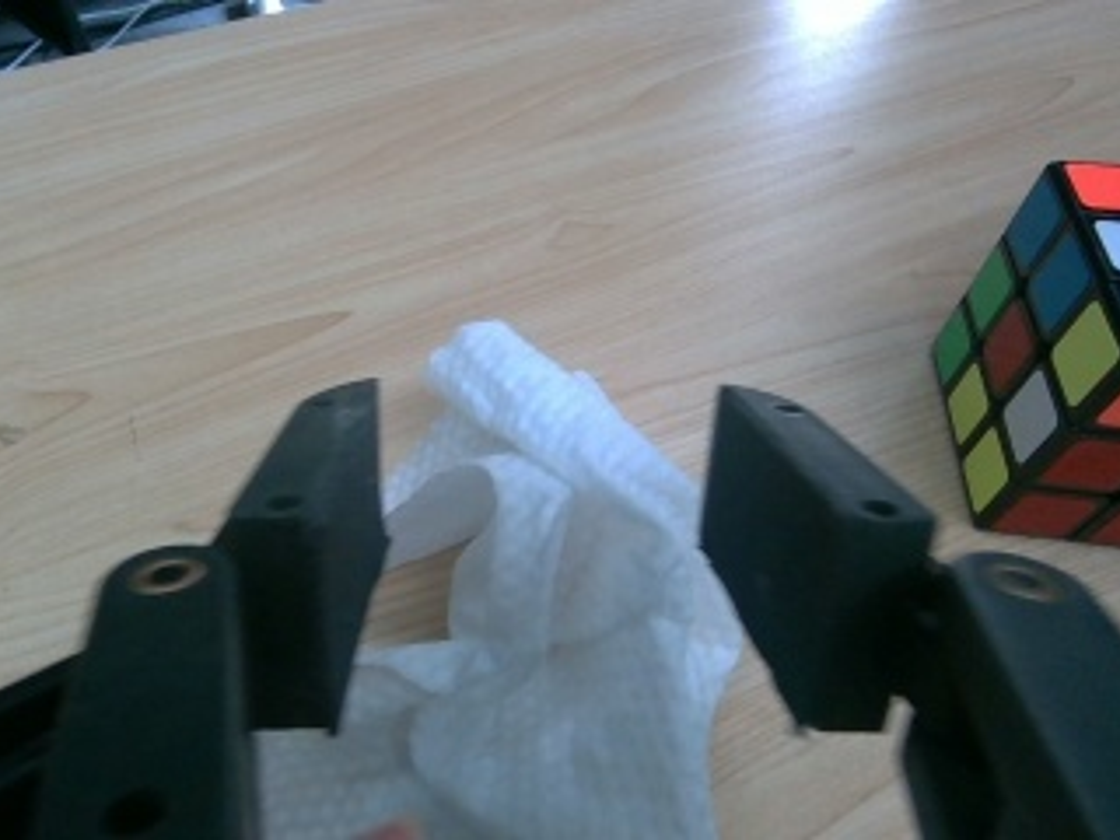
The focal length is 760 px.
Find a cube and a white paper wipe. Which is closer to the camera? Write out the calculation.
Cube: pixel (1076, 344), depth ≈ 13.8 cm
White paper wipe: pixel (530, 726), depth ≈ 10.6 cm
Depths: 10.6 < 13.8
Closer: white paper wipe
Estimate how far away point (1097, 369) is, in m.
0.13
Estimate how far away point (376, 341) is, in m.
0.21
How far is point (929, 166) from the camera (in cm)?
24.6
